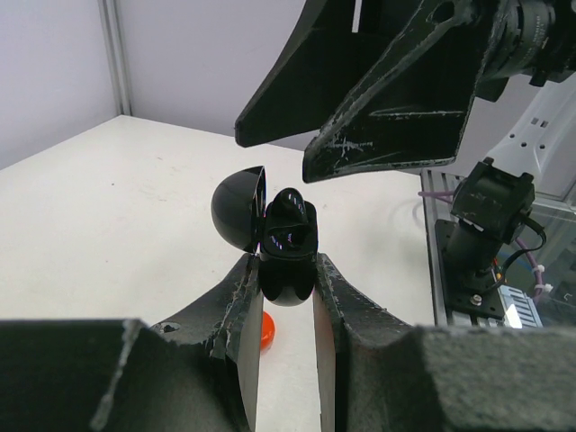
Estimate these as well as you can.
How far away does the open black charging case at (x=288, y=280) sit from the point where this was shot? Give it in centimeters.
12.1 centimeters
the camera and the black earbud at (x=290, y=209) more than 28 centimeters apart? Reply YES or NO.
NO
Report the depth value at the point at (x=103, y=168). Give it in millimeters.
622 millimeters
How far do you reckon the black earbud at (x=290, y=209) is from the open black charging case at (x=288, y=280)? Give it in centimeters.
2.5 centimeters
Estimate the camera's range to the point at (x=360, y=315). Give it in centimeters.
8.3 centimeters
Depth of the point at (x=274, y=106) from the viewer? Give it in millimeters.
178 millimeters
